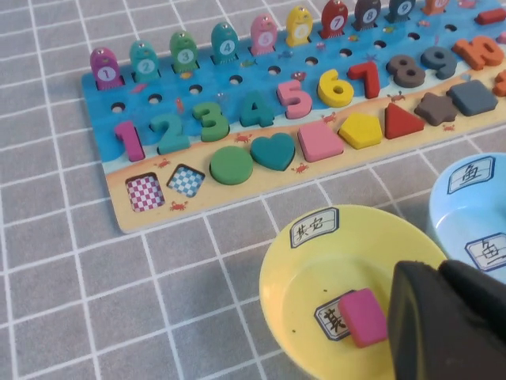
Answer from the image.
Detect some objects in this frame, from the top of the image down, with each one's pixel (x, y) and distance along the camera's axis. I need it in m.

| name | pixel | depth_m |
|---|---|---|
| colorful numbered fish toy | [334, 14] | 0.461 |
| colorful numbered fish toy | [300, 21] | 0.452 |
| colorful numbered fish toy | [264, 31] | 0.443 |
| colorful numbered fish toy | [224, 40] | 0.436 |
| colorful numbered fish toy | [183, 49] | 0.428 |
| colorful numbered fish toy | [143, 57] | 0.418 |
| colorful numbered fish toy | [104, 66] | 0.414 |
| colorful number block | [334, 92] | 0.431 |
| red triangle block | [398, 123] | 0.413 |
| yellow pentagon block | [360, 131] | 0.399 |
| pink rectangular block | [318, 142] | 0.389 |
| teal heart block | [277, 153] | 0.383 |
| green circle block | [230, 165] | 0.375 |
| wooden number puzzle board | [147, 188] | 0.371 |
| light blue bowl | [466, 218] | 0.365 |
| yellow plate | [328, 253] | 0.339 |
| pink square block | [365, 320] | 0.305 |

